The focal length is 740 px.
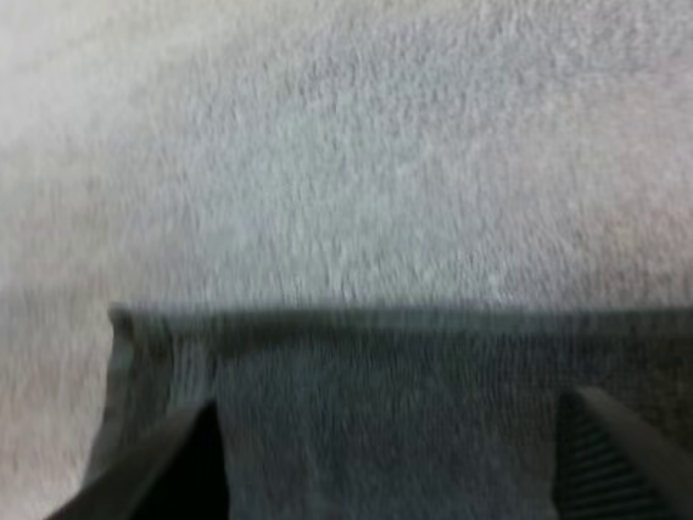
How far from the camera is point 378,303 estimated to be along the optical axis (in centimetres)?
25.1

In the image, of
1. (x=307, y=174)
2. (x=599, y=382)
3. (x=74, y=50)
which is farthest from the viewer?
(x=74, y=50)

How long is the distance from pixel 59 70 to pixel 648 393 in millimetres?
356

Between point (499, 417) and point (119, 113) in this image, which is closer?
point (499, 417)

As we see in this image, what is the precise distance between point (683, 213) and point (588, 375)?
0.049m

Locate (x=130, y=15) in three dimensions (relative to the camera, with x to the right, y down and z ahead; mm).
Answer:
(-108, -123, 381)

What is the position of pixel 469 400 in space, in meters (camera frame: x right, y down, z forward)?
(0.037, 0.042, 0.223)

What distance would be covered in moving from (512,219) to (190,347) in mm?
148

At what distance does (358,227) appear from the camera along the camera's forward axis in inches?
10.27

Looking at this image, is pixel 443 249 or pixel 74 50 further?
pixel 74 50

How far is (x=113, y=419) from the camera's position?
326mm

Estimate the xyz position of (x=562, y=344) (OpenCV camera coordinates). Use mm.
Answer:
(61, 24, 209)

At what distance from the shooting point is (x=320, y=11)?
0.953 ft

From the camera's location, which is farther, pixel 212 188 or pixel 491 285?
pixel 212 188

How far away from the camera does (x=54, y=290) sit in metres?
0.380

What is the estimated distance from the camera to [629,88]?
0.208 meters

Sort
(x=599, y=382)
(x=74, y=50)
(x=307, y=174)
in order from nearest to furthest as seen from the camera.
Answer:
1. (x=599, y=382)
2. (x=307, y=174)
3. (x=74, y=50)

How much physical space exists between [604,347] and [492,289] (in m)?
0.038

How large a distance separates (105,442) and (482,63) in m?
0.225

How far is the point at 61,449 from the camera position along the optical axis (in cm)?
34.9

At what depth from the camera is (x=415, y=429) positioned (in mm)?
232

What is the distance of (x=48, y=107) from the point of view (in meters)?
0.418

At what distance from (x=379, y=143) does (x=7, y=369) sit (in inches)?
9.88
